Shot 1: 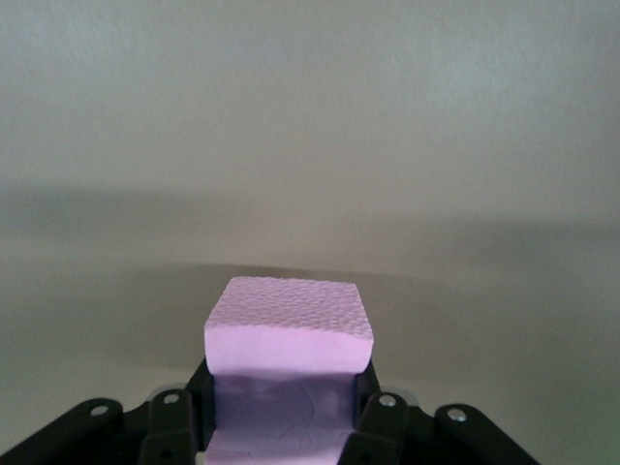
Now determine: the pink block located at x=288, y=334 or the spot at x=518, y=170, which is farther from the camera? spot at x=518, y=170
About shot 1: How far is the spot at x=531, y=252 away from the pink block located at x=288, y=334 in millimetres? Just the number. 186
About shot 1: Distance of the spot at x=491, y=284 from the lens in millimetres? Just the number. 245
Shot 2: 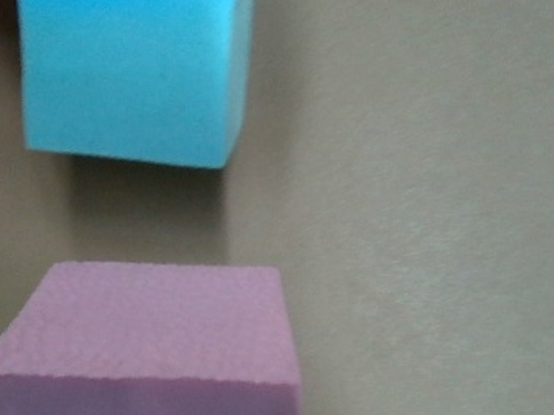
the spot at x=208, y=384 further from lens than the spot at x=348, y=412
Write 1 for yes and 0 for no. 0
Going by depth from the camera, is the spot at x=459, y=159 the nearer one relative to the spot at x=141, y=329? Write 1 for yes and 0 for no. 0
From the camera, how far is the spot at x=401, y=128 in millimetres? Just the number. 225
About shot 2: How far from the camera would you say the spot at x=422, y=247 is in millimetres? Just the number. 239
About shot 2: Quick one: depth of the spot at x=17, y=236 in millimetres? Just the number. 242
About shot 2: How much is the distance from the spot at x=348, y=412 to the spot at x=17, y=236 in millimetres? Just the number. 162
